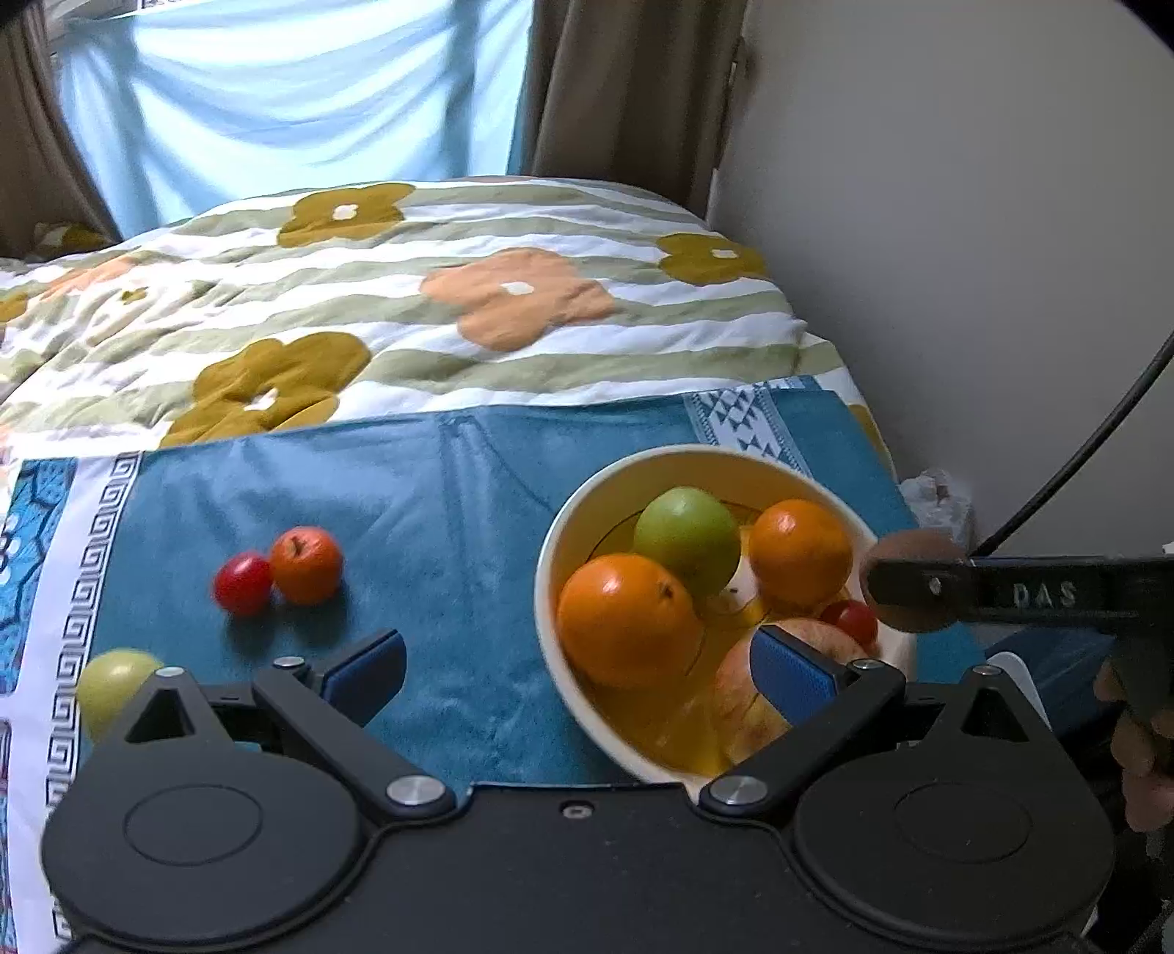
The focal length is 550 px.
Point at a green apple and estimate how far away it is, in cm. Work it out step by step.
Location: (686, 531)
Edge pixels: (648, 504), (734, 572)
Size in the image = sqrt((734 - 648)**2 + (572 - 504)**2) = 110 px
Real size ~ 5.3 cm
Distance from the camera = focal length * real size / size in the image = 550 * 5.3 / 110 = 26.5 cm
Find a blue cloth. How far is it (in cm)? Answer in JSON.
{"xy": [439, 500], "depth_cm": 30.4}
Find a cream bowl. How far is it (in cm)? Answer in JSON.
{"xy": [587, 505], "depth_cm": 27.6}
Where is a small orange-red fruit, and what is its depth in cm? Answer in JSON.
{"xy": [307, 565], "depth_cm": 24.0}
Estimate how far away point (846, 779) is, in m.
0.060
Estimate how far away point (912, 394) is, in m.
0.828
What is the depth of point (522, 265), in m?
0.840
